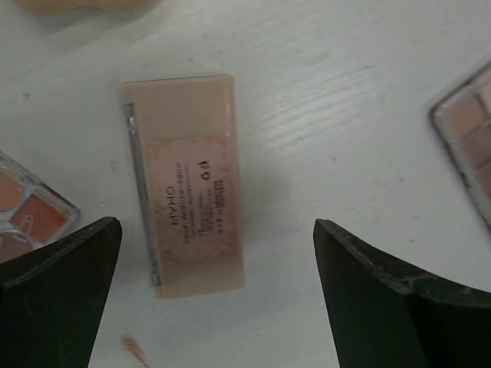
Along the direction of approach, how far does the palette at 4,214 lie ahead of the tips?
approximately 0.7 centimeters
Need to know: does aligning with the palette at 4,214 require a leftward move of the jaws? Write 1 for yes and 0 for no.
1
